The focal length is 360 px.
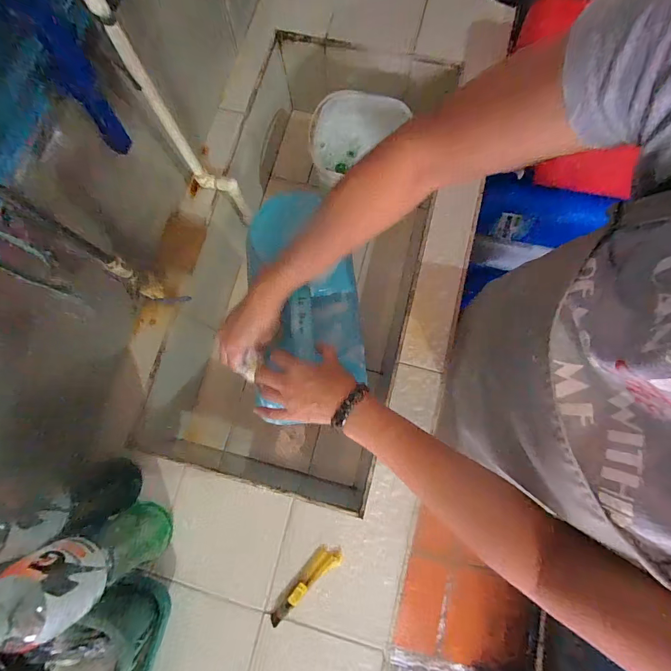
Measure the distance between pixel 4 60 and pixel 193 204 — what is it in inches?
13.95

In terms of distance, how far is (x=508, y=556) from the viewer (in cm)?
31.8

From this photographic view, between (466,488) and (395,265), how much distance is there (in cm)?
58.9

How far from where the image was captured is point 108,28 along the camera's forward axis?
1.326 feet

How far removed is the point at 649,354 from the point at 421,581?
4.697 feet

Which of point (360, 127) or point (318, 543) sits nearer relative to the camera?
point (318, 543)

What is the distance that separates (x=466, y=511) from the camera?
1.125 ft

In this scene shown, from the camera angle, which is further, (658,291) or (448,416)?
(448,416)

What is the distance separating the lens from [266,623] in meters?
0.57

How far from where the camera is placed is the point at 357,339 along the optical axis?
0.54 metres

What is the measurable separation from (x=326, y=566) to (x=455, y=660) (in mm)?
1026

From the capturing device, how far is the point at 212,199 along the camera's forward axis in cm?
74.8

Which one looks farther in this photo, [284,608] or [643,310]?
[284,608]

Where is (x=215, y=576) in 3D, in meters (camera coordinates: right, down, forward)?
(-0.206, 0.410, 0.600)

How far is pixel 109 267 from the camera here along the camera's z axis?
529 millimetres

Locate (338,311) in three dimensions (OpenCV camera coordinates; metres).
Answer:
(0.004, -0.036, 0.535)

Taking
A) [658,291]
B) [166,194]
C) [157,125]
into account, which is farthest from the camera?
[166,194]

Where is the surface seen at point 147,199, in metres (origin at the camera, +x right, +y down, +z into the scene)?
(-0.329, -0.238, 0.617)

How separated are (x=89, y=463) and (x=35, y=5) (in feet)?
1.94

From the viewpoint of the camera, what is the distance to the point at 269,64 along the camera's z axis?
0.90 m

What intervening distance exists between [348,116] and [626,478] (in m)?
0.85

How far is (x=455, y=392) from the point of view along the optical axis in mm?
636

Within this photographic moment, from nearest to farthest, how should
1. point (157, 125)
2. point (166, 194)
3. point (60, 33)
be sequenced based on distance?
point (60, 33), point (157, 125), point (166, 194)
